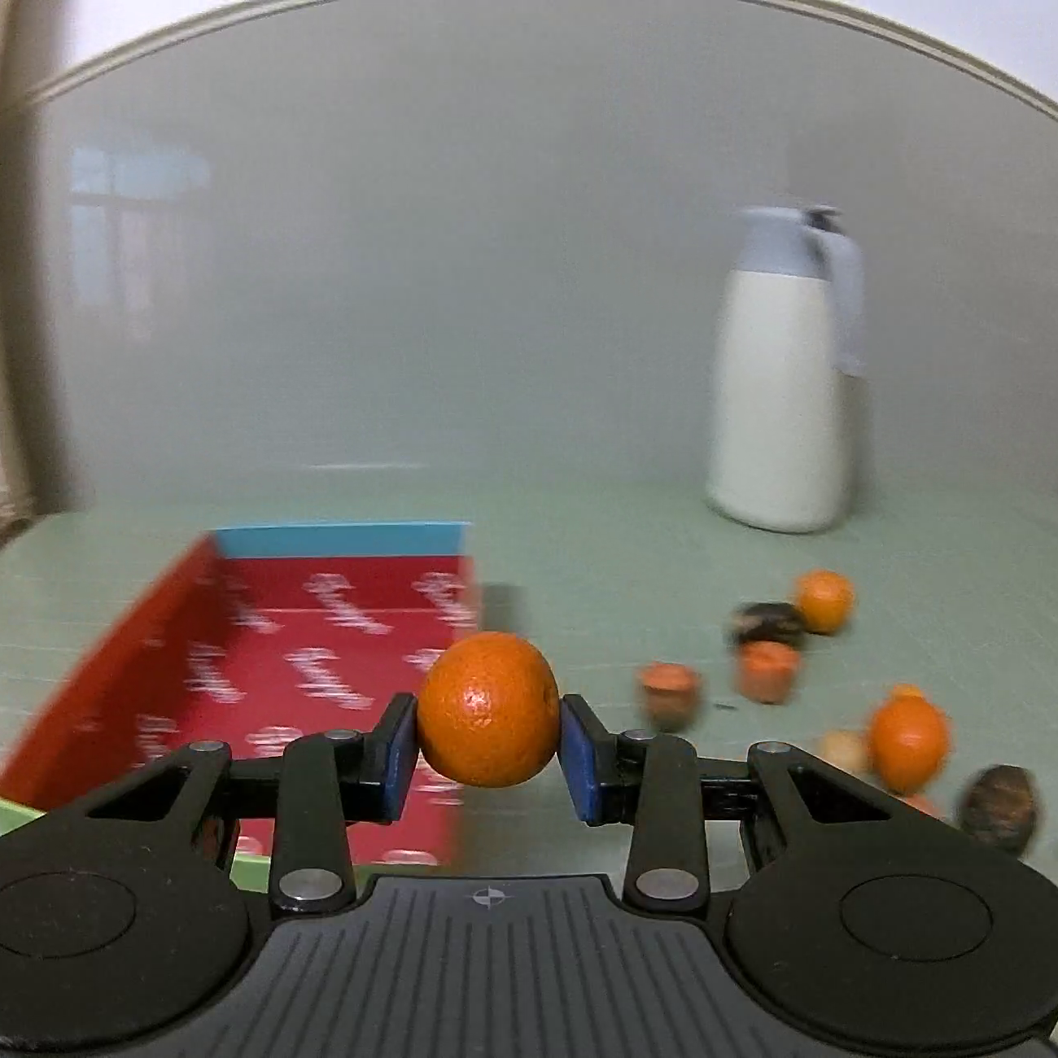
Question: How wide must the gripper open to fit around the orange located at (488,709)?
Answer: ~32 millimetres

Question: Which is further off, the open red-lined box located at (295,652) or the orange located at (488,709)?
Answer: the open red-lined box

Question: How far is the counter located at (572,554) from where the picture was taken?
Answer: ~435 millimetres

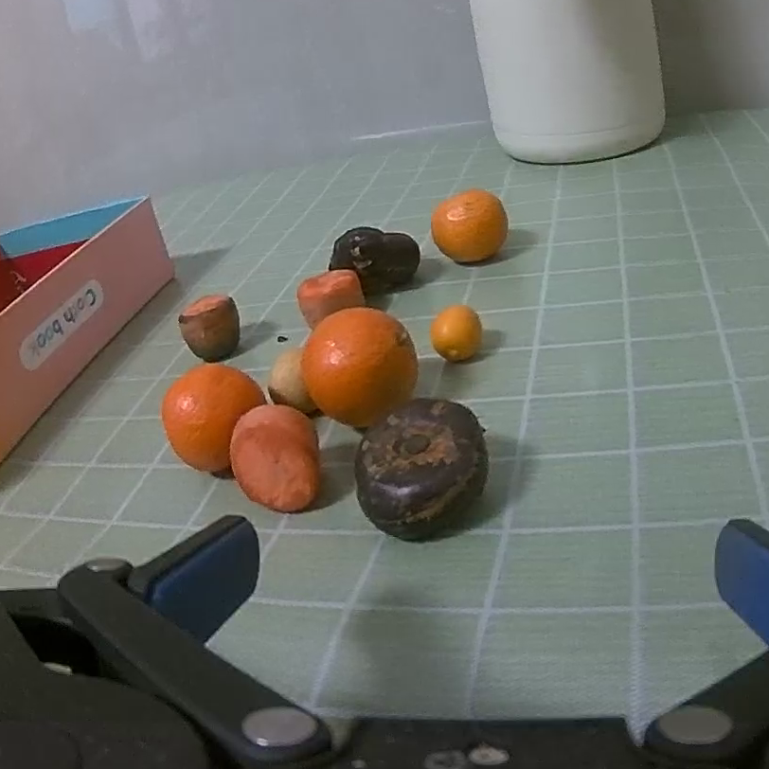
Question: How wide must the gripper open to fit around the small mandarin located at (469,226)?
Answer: ~38 millimetres

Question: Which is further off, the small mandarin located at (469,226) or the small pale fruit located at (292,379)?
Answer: the small mandarin

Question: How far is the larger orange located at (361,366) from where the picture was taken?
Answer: ~230 millimetres

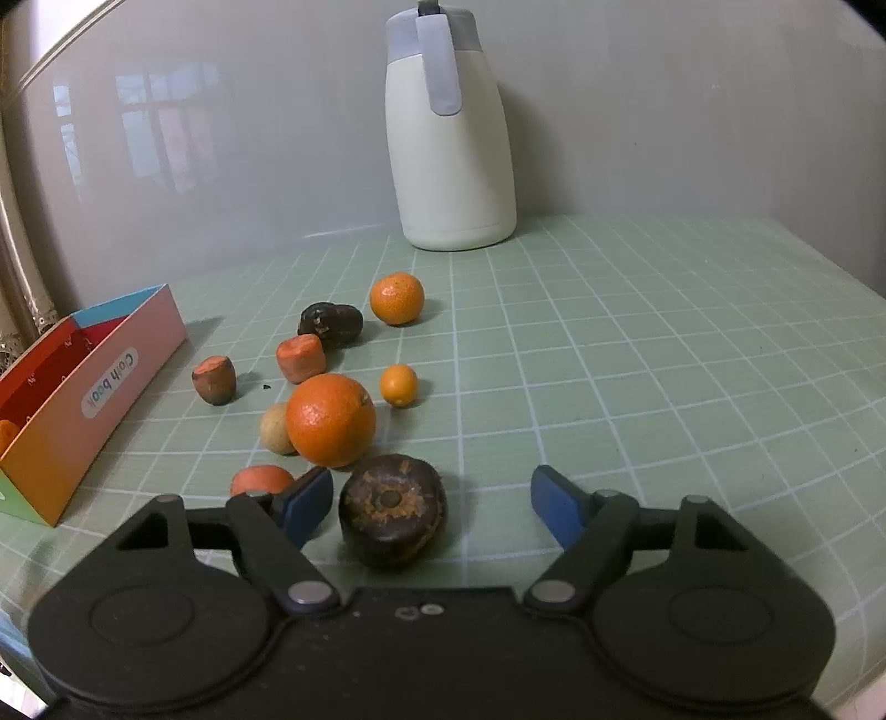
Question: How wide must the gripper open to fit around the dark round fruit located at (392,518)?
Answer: ~37 millimetres

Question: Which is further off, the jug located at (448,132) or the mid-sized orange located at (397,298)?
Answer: the jug

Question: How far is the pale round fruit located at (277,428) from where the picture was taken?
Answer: ~184 millimetres

